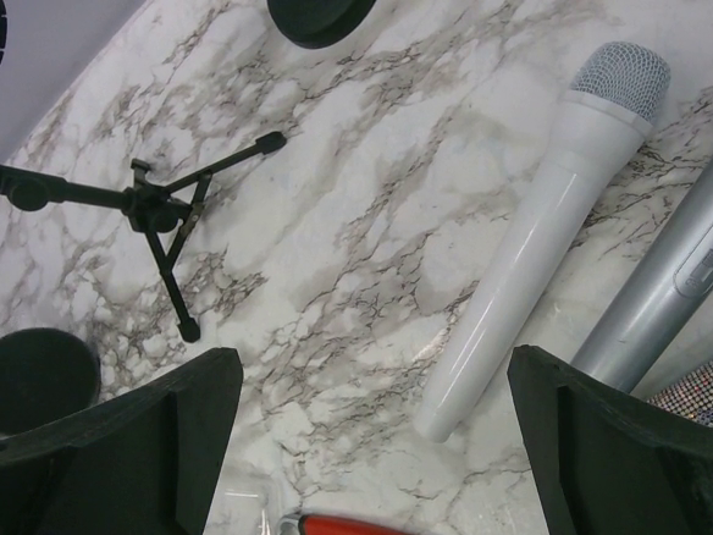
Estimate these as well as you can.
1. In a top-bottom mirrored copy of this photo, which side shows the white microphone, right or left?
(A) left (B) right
B
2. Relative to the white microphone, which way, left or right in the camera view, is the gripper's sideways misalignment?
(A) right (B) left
B
